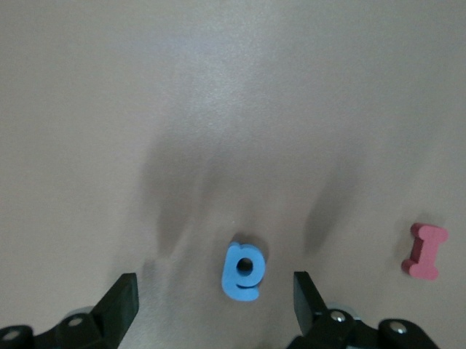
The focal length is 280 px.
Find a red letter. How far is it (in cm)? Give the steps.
Position in the image: (424, 251)
Edge pixels: (417, 277), (431, 225)
Size in pixels = sqrt((431 - 417)**2 + (277 - 225)**2) = 54 px
Physical size ~ 3.2 cm
Distance = focal length * physical size / size in pixels = 280 * 3.2 / 54 = 16.6 cm
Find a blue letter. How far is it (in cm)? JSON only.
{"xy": [242, 271], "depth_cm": 17.0}
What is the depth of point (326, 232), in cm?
16.8
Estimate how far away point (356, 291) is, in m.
0.17
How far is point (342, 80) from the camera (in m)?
0.16
